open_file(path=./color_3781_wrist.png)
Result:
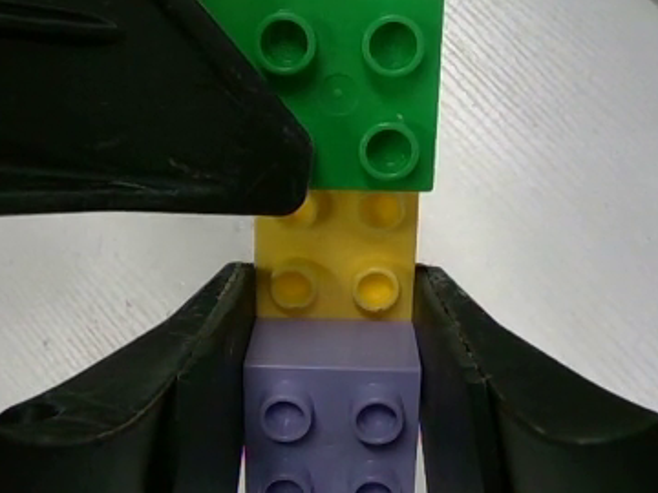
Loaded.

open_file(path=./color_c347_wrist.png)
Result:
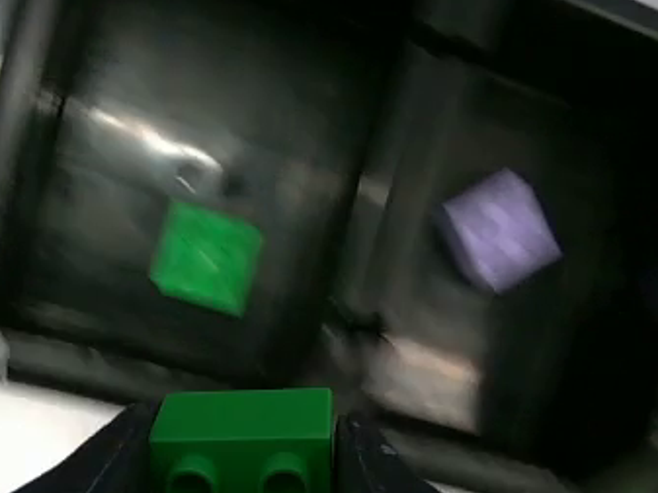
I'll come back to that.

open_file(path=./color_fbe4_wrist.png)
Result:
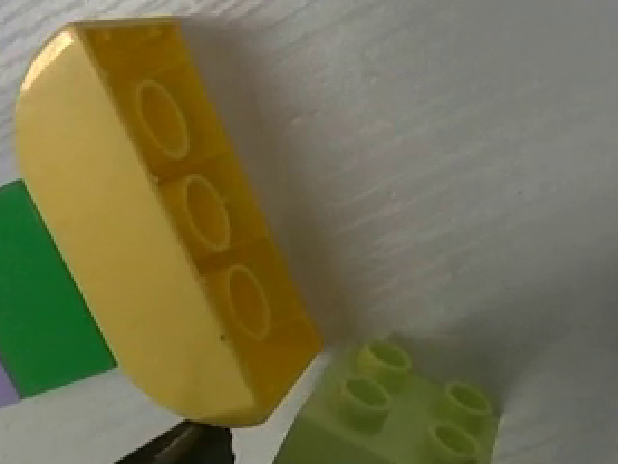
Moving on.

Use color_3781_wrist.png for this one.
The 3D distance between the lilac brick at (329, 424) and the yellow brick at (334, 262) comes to 1.2 inches.
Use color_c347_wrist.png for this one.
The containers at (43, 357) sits 9.7 inches from the camera.
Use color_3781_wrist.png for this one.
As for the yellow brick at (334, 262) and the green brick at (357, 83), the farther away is the yellow brick.
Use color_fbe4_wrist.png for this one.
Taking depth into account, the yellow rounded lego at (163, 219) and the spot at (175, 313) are 0.6 inches apart.
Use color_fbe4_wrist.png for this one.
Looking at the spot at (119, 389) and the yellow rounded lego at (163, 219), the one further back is the spot at (119, 389).
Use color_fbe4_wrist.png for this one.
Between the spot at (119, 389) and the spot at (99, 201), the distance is 2.3 inches.
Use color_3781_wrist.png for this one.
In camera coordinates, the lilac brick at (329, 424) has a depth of 5.1 inches.
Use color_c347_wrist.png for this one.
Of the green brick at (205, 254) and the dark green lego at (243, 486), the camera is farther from the green brick.
